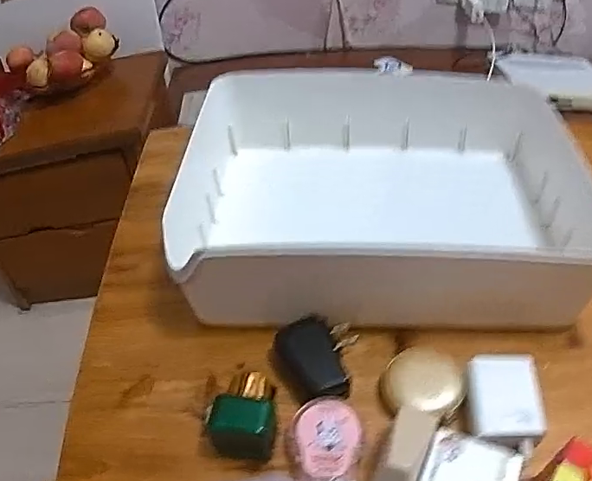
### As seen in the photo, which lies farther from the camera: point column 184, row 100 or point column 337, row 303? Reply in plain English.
Between point column 184, row 100 and point column 337, row 303, the more distant from the lens is point column 184, row 100.

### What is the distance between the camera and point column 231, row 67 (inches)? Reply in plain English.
As far as I can tell, point column 231, row 67 is 53.1 in from the camera.

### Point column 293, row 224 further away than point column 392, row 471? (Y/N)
Y

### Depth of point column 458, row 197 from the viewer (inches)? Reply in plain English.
In this image, the depth of point column 458, row 197 is roughly 18.5 in.

